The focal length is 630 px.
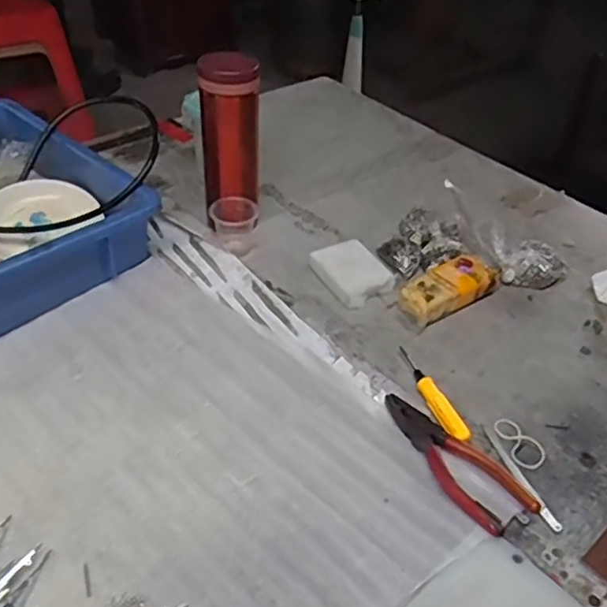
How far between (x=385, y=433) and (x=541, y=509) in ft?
0.426

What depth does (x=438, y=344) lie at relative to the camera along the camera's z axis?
1.948 feet

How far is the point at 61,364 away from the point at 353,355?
257mm

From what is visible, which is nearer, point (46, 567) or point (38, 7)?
point (46, 567)

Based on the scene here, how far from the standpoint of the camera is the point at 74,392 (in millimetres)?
534

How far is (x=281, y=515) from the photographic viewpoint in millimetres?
453

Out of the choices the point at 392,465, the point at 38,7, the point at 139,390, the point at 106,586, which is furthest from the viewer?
the point at 38,7

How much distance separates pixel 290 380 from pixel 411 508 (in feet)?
0.522

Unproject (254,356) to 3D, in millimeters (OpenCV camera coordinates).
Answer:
(-44, 49, 576)

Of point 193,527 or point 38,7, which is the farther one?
point 38,7

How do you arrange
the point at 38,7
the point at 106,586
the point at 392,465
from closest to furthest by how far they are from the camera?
the point at 106,586 → the point at 392,465 → the point at 38,7

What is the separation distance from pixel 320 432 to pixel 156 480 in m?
0.132

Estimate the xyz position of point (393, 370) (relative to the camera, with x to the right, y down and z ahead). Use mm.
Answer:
(82, 61, 569)

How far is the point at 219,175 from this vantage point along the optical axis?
26.68 inches

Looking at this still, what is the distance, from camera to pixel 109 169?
0.658 meters

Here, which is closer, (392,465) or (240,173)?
(392,465)

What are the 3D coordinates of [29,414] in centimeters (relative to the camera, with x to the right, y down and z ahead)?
(-21.9, 8.9, 51.5)

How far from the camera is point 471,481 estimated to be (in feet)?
1.560

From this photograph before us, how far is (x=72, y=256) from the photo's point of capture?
22.74 inches

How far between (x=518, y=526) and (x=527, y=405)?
0.409 ft

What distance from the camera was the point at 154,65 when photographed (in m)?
2.364

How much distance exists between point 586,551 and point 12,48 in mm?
1679

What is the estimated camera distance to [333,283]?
2.137ft
